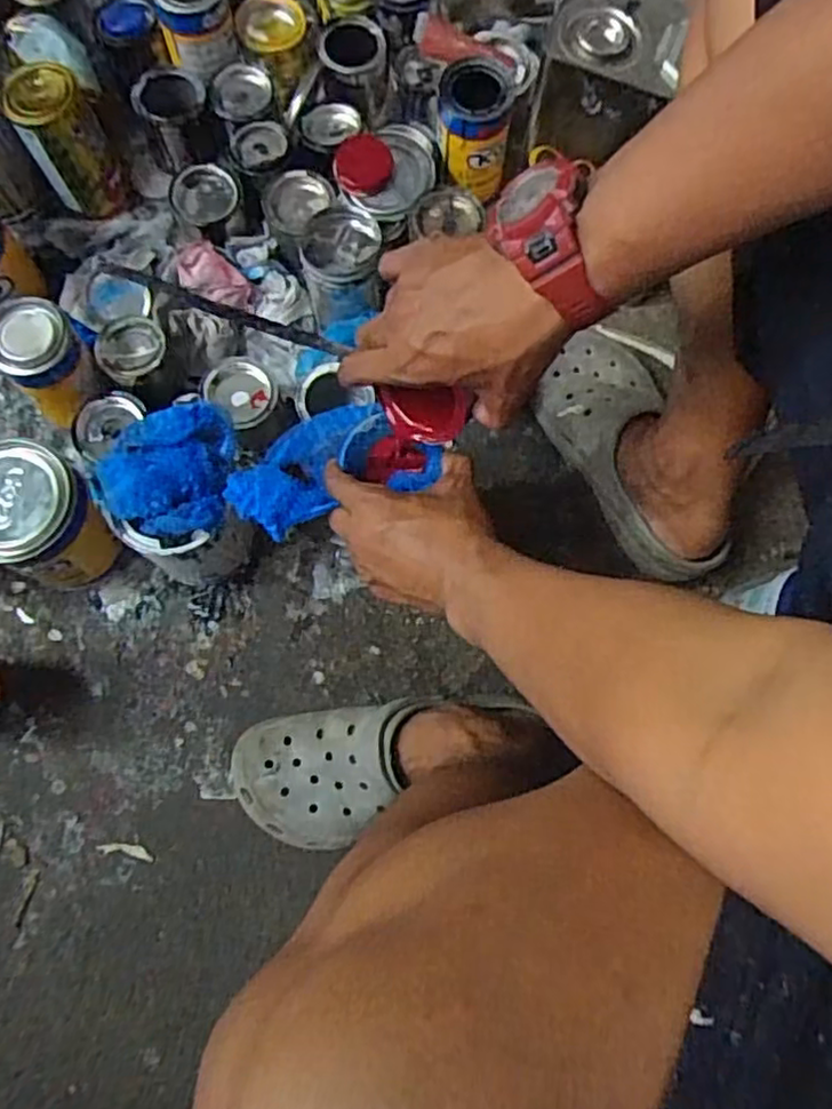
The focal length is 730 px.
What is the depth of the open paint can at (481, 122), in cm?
75.3
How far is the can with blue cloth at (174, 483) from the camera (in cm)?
65.6
